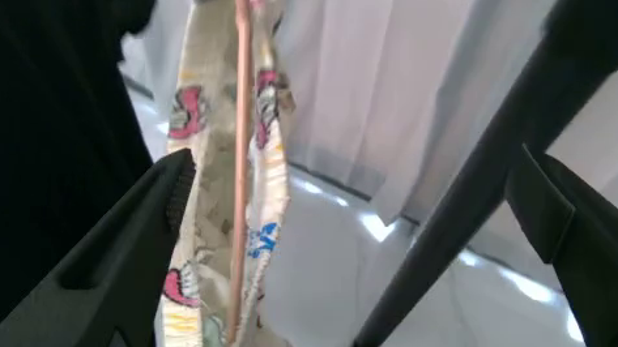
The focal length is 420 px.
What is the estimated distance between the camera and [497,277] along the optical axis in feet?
3.970

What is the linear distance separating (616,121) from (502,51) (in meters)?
0.244

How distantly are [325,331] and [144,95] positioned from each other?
1008 mm

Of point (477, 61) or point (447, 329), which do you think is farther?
point (447, 329)

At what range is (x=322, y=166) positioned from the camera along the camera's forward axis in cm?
133.0

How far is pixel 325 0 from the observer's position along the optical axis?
0.939 meters

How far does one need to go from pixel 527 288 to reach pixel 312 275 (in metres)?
0.617

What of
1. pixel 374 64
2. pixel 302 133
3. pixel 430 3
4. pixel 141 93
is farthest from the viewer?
pixel 141 93

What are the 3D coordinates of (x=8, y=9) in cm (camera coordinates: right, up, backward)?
(-21.3, 11.6, -29.9)

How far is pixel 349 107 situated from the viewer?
1.146m

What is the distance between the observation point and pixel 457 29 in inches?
30.79

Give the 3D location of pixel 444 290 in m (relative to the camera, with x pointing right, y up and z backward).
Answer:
(0.380, -0.328, -1.178)

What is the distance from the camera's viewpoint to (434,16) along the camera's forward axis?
31.65 inches

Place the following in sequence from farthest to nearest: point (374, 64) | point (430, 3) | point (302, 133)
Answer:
point (302, 133) → point (374, 64) → point (430, 3)

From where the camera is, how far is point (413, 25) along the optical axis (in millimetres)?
846

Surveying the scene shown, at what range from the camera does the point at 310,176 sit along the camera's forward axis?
4.449ft

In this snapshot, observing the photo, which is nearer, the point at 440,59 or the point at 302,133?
the point at 440,59

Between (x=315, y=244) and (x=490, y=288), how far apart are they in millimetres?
515

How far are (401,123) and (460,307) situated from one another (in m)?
0.538

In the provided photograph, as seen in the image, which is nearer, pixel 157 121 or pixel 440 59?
pixel 440 59

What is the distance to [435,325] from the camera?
1.125m

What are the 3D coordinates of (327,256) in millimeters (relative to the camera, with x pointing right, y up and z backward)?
(51, -238, -1217)

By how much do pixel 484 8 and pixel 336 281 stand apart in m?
0.775
